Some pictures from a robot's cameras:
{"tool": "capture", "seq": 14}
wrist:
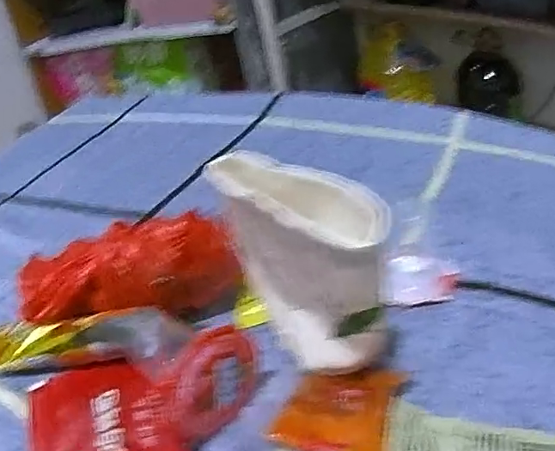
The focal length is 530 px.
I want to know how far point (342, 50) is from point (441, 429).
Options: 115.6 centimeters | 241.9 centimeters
115.6 centimeters
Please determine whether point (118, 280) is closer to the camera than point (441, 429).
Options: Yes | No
No
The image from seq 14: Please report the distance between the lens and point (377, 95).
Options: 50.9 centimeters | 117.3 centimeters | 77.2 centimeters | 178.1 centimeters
117.3 centimeters
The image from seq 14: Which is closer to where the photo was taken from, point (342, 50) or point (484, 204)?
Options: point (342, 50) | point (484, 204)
point (484, 204)
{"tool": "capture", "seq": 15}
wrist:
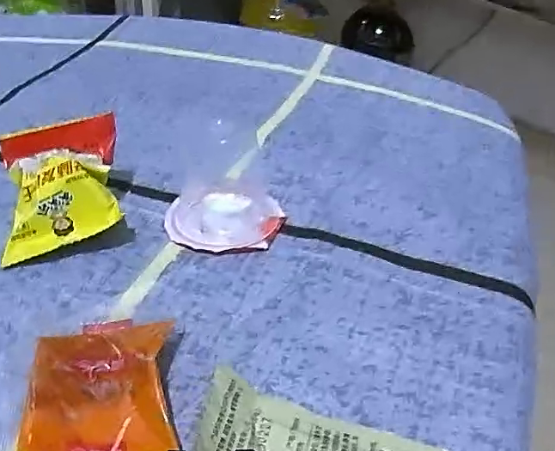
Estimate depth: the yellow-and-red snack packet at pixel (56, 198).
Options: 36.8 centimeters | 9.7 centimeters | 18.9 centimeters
18.9 centimeters
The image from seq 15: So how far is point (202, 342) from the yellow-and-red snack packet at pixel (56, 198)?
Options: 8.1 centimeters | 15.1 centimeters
8.1 centimeters
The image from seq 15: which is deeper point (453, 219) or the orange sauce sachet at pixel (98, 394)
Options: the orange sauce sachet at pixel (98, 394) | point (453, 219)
point (453, 219)
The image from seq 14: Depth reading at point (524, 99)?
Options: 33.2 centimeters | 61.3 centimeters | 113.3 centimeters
113.3 centimeters
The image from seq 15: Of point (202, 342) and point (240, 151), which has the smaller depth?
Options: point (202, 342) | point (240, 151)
point (202, 342)
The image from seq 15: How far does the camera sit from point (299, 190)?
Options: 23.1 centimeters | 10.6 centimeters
23.1 centimeters
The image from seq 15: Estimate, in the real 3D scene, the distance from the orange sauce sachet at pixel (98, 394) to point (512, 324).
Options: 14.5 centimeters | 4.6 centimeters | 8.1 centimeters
14.5 centimeters
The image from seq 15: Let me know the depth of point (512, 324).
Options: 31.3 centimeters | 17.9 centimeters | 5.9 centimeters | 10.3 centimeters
17.9 centimeters
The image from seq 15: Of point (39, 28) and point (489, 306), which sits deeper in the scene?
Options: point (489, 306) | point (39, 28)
point (39, 28)
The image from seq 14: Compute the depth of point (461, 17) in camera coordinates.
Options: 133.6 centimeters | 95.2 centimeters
95.2 centimeters
